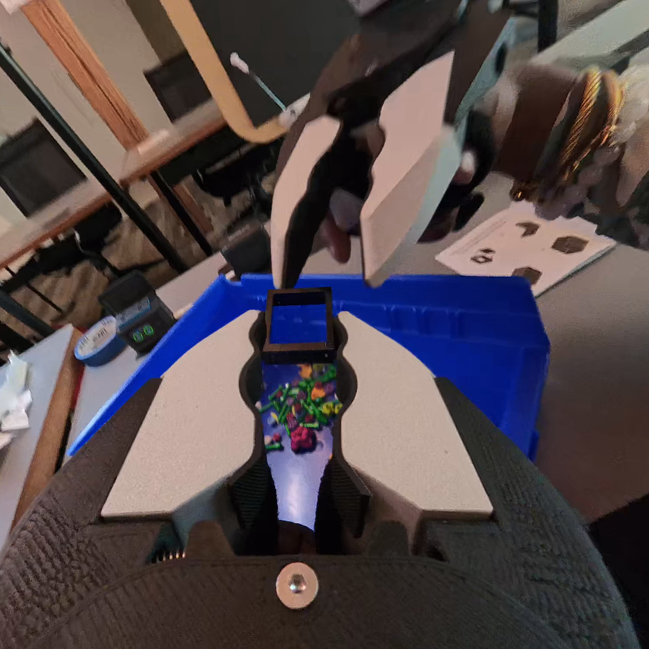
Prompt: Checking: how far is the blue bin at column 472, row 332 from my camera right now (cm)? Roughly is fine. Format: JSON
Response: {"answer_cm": 26}

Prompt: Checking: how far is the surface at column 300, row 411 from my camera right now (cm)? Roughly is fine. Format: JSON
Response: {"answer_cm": 33}

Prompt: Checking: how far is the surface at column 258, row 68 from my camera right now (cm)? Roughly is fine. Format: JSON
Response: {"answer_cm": 46}

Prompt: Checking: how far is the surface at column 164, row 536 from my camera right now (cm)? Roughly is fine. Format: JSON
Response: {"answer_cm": 6}

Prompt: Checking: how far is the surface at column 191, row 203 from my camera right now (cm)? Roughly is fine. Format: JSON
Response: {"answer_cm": 257}

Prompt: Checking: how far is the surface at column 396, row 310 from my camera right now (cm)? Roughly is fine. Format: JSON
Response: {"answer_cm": 28}

